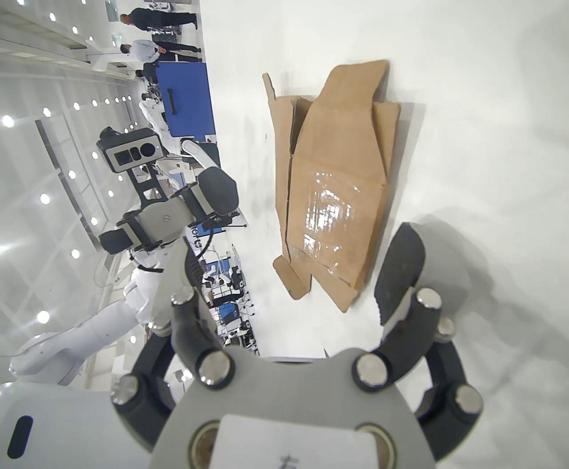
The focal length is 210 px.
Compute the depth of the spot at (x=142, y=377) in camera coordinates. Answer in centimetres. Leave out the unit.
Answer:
6.3
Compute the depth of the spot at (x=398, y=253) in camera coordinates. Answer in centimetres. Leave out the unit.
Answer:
9.3
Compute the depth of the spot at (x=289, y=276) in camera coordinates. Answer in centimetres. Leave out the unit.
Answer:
25.8
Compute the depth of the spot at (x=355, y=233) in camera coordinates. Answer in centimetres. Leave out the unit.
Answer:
13.2
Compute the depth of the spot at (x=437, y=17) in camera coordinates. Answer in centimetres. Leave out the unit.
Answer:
7.8
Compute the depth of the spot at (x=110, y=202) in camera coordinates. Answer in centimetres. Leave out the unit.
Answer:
581.1
